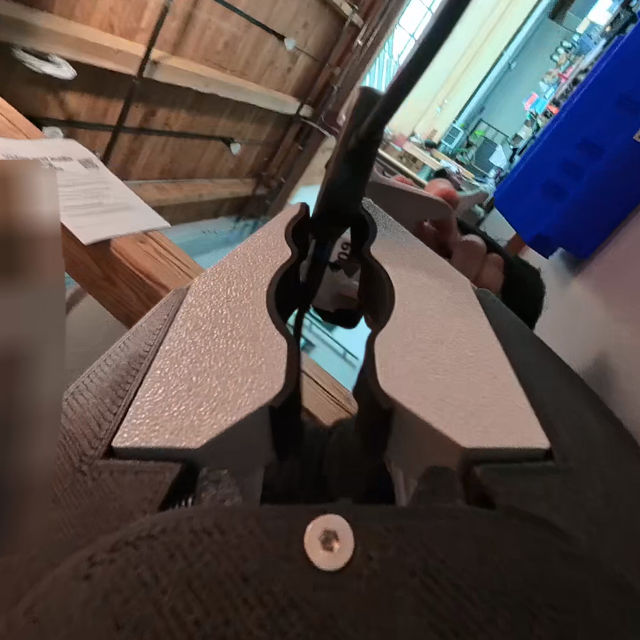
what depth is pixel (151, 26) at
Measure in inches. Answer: Around 112.8 in
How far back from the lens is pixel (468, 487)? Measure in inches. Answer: Around 2.7 in
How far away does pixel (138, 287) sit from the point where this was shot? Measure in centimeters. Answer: Around 103.5 cm
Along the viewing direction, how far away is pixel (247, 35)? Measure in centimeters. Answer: Around 367.1 cm
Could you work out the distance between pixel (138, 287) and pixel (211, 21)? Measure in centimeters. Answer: Around 334.2 cm
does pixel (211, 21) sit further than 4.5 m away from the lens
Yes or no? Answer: No
